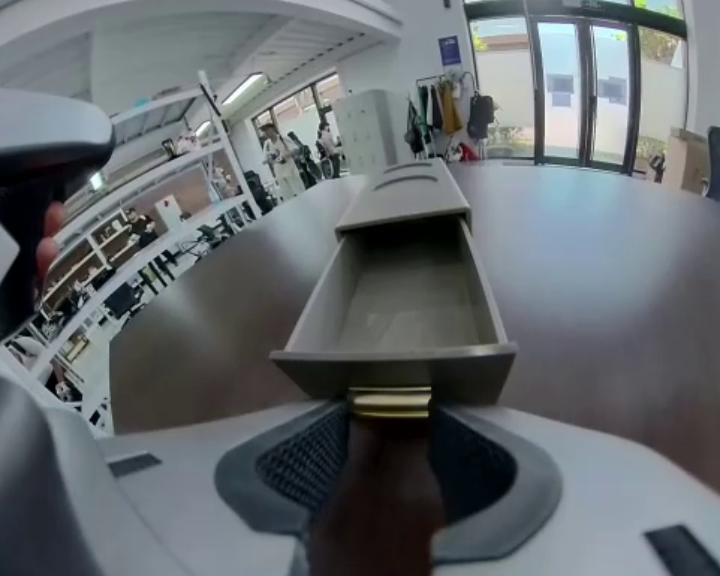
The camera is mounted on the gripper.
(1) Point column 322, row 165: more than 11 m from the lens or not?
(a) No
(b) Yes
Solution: a
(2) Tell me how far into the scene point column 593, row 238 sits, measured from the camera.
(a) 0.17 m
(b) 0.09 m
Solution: a
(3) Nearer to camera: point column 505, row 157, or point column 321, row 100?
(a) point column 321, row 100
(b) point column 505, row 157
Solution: b
